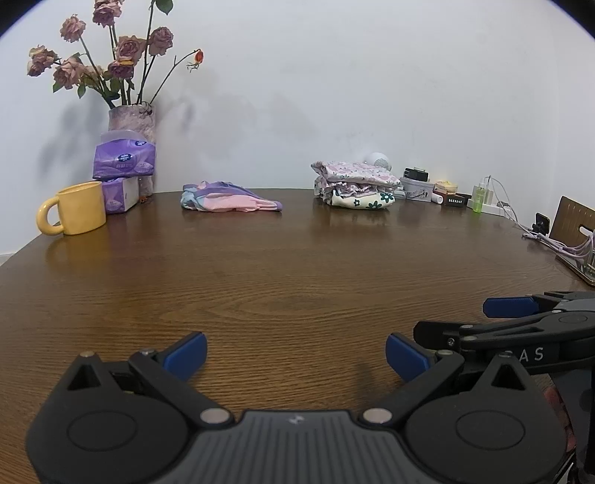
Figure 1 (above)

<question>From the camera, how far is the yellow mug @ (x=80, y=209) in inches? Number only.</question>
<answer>14.0</answer>
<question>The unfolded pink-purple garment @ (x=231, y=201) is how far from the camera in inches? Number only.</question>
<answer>19.7</answer>
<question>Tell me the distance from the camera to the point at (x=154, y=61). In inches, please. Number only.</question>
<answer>20.8</answer>
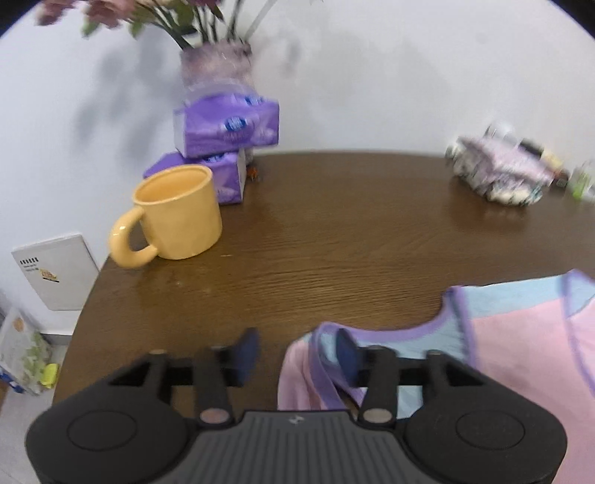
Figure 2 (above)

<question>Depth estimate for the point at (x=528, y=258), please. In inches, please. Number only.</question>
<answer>11.4</answer>
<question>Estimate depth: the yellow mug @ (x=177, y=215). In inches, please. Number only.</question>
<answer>10.3</answer>
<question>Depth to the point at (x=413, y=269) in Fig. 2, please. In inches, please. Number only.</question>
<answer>10.9</answer>
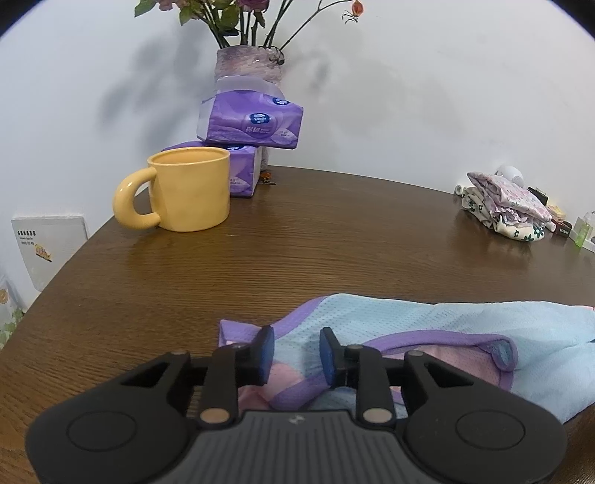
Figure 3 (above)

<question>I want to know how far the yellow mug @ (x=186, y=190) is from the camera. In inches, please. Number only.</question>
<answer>10.2</answer>
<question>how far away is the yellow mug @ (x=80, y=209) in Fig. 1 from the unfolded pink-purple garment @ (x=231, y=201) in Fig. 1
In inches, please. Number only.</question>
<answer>11.2</answer>
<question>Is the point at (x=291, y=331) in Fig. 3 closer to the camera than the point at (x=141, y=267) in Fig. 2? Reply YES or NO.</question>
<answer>YES</answer>
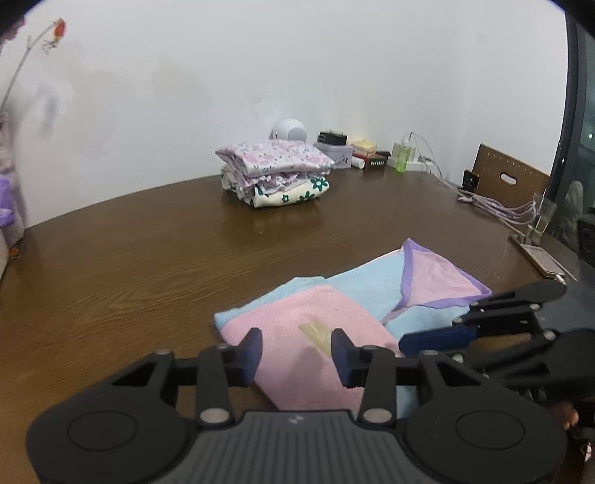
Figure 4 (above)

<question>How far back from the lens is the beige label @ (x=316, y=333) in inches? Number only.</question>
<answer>7.9</answer>
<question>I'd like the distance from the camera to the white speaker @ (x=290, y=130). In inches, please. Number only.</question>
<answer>23.4</answer>
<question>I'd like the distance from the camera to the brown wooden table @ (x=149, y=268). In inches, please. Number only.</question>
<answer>11.4</answer>
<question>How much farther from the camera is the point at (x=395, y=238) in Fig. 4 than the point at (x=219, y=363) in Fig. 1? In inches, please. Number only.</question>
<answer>9.3</answer>
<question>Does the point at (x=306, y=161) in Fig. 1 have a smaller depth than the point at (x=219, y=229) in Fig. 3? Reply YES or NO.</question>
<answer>NO</answer>
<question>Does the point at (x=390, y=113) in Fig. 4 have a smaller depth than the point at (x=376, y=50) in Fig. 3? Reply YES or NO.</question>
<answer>NO</answer>
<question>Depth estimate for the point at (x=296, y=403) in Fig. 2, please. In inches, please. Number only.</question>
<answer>6.7</answer>
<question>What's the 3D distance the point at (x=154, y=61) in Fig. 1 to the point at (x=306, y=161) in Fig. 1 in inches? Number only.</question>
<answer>21.5</answer>
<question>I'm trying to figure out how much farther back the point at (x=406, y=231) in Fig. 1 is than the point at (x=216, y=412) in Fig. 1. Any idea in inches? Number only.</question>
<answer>16.3</answer>
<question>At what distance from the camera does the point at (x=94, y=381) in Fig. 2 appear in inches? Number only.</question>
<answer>7.1</answer>
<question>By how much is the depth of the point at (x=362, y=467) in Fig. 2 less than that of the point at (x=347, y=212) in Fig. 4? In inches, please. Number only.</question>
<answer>16.9</answer>
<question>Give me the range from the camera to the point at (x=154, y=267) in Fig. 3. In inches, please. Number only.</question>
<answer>8.9</answer>
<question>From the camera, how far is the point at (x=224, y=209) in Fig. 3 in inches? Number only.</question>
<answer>12.0</answer>
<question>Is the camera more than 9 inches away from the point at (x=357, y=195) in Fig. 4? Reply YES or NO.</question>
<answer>YES</answer>
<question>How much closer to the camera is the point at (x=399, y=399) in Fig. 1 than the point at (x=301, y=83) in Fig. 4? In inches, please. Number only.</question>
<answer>21.2</answer>
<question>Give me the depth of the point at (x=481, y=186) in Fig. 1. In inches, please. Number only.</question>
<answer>31.1</answer>
